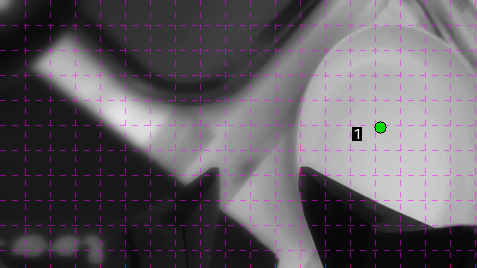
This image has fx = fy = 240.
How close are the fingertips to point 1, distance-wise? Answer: About 19.4 cm
